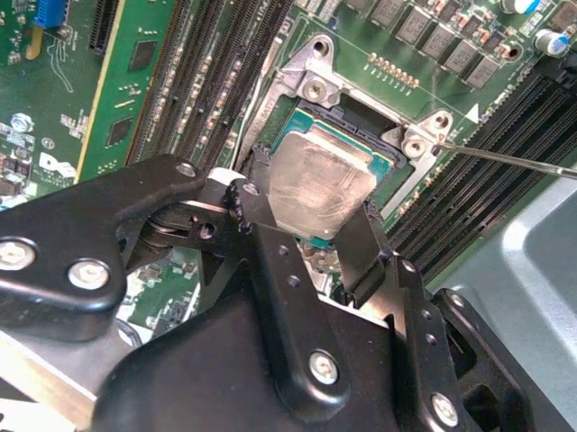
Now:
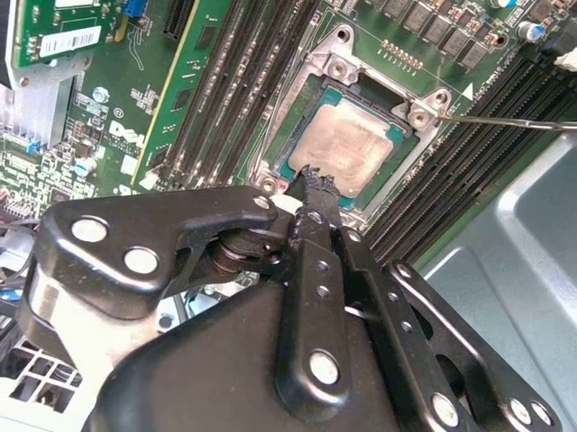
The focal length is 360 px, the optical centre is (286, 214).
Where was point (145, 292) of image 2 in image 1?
on the gripper
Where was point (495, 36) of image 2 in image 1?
[507, 48]
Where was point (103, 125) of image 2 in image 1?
[30, 158]
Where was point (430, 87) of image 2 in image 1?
[427, 109]
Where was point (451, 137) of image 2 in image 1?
[451, 166]
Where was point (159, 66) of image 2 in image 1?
[92, 87]
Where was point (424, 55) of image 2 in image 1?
[420, 71]
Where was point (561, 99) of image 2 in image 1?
out of view
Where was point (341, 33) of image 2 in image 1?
[318, 45]
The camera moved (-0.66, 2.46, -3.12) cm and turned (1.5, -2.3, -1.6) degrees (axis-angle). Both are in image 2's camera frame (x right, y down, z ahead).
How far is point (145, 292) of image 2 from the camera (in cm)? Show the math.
Match in image 1: it moves with the camera, so can't triangulate
Depth by eye ≈ 6.3 cm
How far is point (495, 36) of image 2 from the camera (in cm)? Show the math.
Match in image 1: (507, 48)
Lens distortion: small
Corrected for the turn = (507, 48) rotated by (-1.5, 2.3, 1.6) degrees = (529, 62)
Disparity in x = 529 - 495 = 34 px
Pixels from centre = 529 - 286 = 243 px
Depth = (focal length · move right - pixels from centre · move ahead) / disparity = (360 · (-0.66) - 243 · (-3.12)) / 34 = (-237.6 - (-758.16)) / 34 = 520.56 / 34 = 15.3 cm
